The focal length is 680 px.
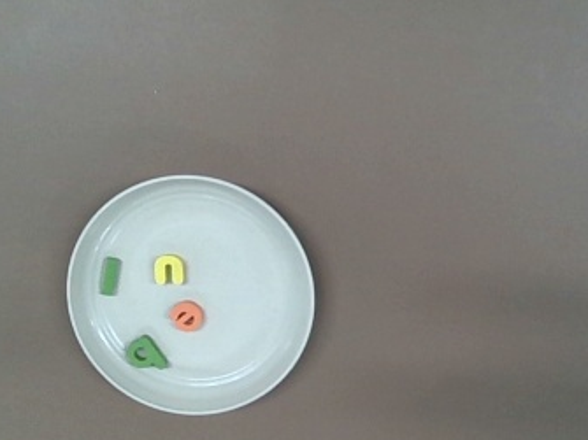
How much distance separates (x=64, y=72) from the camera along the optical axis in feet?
1.77

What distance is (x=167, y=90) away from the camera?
540 mm

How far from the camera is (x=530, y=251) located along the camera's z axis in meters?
0.55

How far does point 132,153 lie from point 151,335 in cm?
15.3

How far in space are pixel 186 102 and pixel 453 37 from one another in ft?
0.69

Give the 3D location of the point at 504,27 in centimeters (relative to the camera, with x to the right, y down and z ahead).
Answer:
(15.9, -14.5, 52.6)

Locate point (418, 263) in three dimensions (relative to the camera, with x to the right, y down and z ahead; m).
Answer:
(0.102, 0.037, 0.556)

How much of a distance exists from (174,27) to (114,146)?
0.10m

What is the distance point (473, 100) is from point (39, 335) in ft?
1.33

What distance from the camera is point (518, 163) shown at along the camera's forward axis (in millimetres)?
541

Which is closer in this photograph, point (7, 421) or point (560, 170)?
point (560, 170)

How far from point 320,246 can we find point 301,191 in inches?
1.85

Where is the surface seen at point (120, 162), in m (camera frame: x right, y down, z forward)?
(-0.139, -0.045, 0.550)

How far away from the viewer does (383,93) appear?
1.758 feet

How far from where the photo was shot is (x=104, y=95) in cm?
54.3

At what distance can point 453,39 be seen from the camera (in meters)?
0.53

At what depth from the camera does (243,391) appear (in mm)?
563

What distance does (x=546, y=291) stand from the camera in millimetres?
556

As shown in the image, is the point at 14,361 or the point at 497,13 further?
the point at 14,361

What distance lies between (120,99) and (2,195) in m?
0.13

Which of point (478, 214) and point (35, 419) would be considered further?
point (35, 419)
